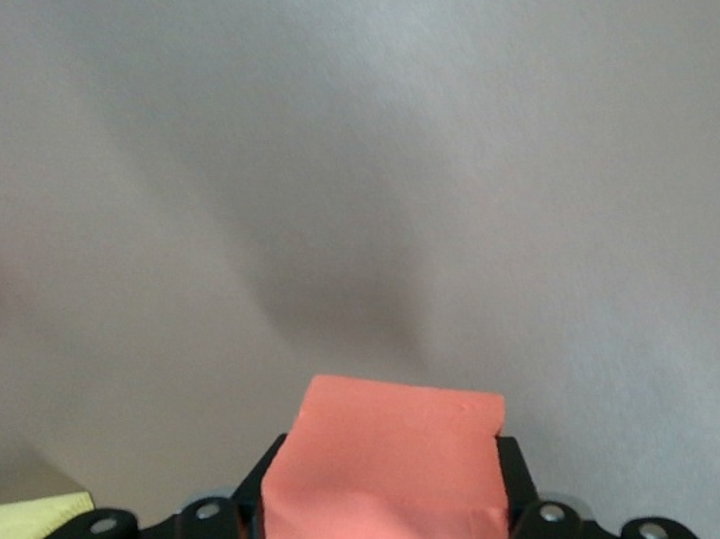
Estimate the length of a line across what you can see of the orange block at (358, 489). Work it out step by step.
Physical size: about 5.6 cm
Edge pixels: (262, 489), (504, 489)
Size in the image = 504 - 262 = 242 px
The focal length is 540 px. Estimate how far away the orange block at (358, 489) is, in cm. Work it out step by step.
Depth = focal length * physical size / size in the image = 540 * 5.6 / 242 = 12.5 cm
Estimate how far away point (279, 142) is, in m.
0.254
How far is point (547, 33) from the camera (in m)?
0.236
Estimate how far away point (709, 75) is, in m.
0.234
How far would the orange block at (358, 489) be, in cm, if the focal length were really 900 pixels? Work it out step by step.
Depth = focal length * physical size / size in the image = 900 * 5.6 / 242 = 20.8 cm
